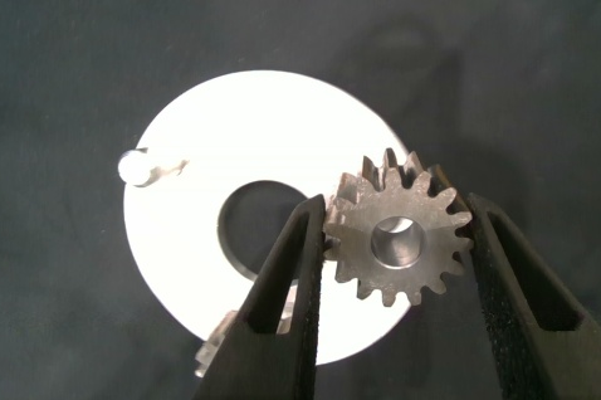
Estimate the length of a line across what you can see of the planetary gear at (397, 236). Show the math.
True size ≈ 3.7 cm
Edges: (339, 184), (440, 275)
Apparent size = √((440 - 339)² + (275 - 184)²) = 136 px
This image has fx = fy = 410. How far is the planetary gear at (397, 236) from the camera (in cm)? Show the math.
Distance from the camera = focal length × true size / apparent size = 410 × 3.7 / 136 = 11.2 cm
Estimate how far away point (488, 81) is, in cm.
15.7
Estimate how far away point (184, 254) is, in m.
0.185
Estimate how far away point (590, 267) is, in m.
0.176
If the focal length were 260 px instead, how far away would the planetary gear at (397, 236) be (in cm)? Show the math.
Distance from the camera = focal length × true size / apparent size = 260 × 3.7 / 136 = 7.1 cm
